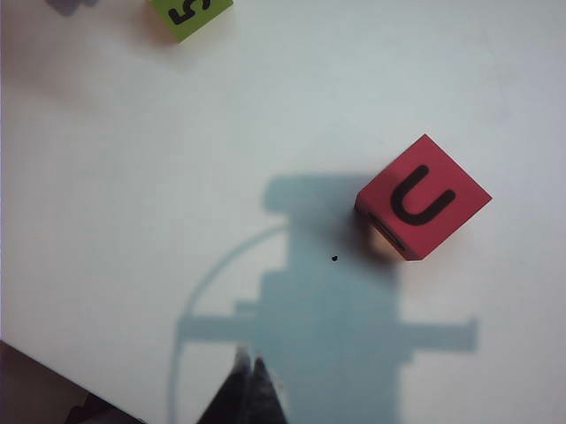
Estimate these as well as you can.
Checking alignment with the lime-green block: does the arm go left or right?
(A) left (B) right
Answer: A
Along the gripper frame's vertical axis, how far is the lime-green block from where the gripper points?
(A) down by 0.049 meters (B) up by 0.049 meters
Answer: B
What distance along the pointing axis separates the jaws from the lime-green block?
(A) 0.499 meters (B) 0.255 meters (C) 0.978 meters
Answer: B
